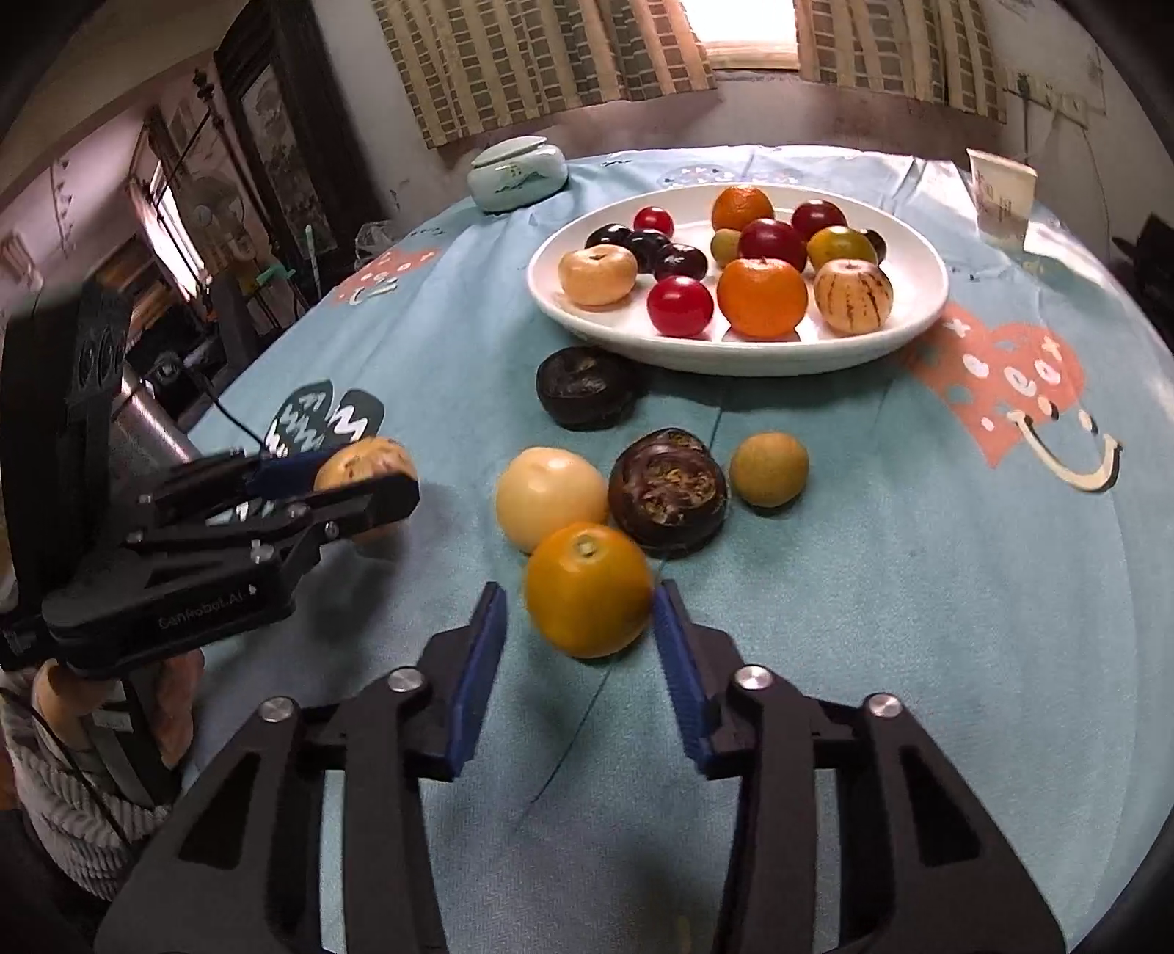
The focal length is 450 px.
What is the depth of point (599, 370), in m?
0.20
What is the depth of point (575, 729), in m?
0.12
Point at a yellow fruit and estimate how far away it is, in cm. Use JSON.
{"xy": [588, 581], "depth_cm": 11.2}
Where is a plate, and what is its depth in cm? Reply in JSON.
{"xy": [915, 269], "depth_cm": 19.2}
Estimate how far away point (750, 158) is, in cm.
42.9
